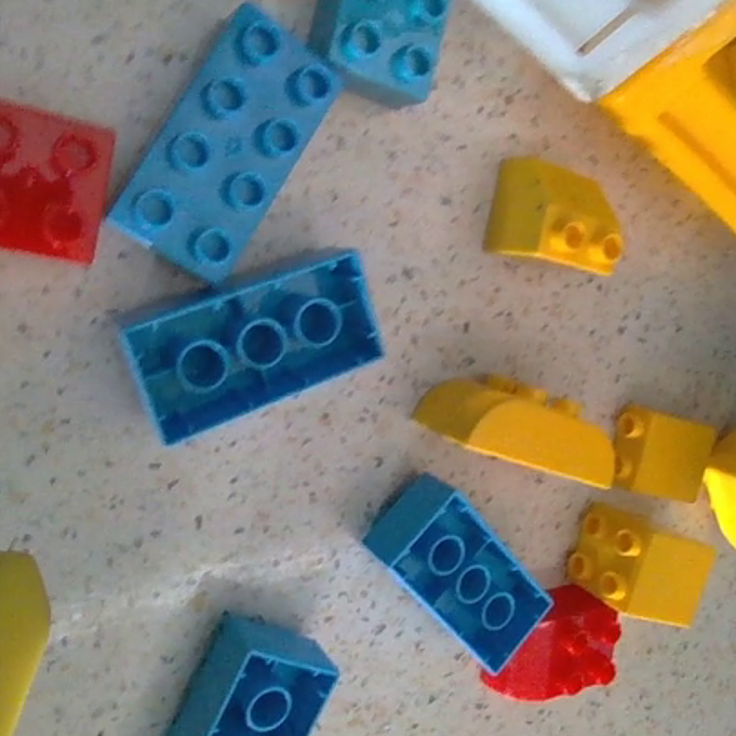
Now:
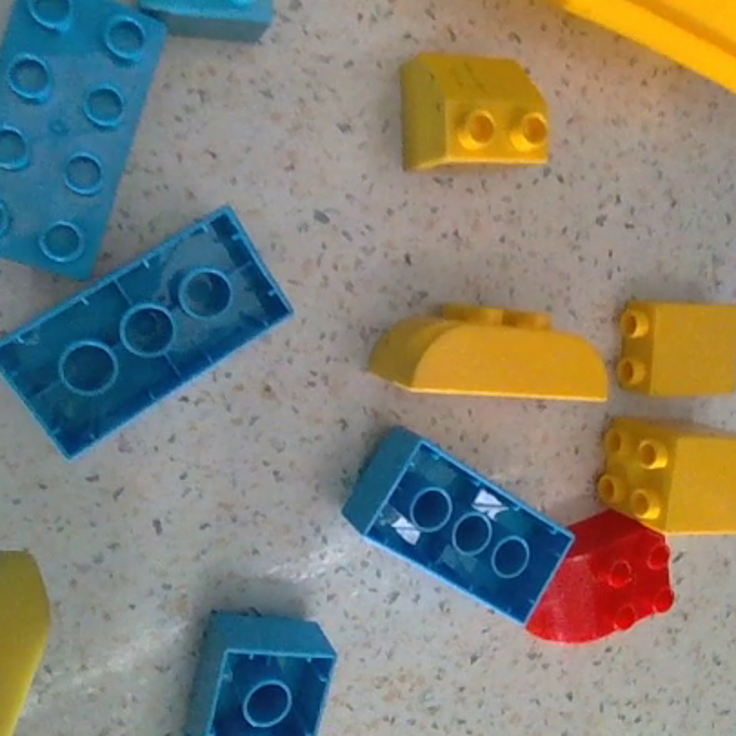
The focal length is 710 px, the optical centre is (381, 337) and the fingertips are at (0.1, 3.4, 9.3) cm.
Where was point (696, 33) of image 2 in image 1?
out of view
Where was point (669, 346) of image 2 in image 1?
[656, 451]
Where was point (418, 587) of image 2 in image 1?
[403, 624]
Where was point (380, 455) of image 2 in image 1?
[407, 497]
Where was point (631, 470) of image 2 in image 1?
[603, 553]
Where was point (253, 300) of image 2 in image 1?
[344, 336]
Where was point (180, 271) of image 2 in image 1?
[296, 296]
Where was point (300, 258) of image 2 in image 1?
[382, 305]
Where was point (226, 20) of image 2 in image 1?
[390, 90]
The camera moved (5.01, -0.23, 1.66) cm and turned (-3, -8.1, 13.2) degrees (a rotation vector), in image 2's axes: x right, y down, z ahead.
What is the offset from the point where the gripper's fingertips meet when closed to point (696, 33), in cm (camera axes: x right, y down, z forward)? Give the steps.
In image 1: out of view, so can't triangulate
Depth by eye: about 20.5 cm
Right of the camera: about 9.2 cm
Down from the camera: about -8.9 cm
Offset = (right, down, depth) - fingertips = (9.2, -8.9, 20.5) - (0.1, 3.4, 9.3) = (9.1, -12.3, 11.2) cm
Between the fingers? no
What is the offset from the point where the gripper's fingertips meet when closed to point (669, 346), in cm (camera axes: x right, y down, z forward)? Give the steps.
In image 1: (656, 451)
Lens distortion: small
Without the rotation = (656, 451) rotated by (3, 8.1, -13.2) degrees = (793, 338)
Disparity in x = 793 - 669 = 124 px
Pixels from centre = 793 - 381 = 412 px
Depth = (focal length * move right - pixels from centre * move ahead) / disparity = (710 * 5.01 - 412 * 1.66) / 124 = (3557.1 - 683.92) / 124 = 2873.18 / 124 = 23.2 cm
Right of the camera = (x - centre x) * depth / focal length = (669 - 381) * 23.2 / 710 = 9.4 cm
Down from the camera = (y - centre y) * depth / focal length = (346 - 337) * 23.2 / 710 = 0.3 cm
Offset = (right, down, depth) - fingertips = (9.4, 0.3, 23.2) - (0.1, 3.4, 9.3) = (9.3, -3.1, 13.9) cm
Between the fingers? no
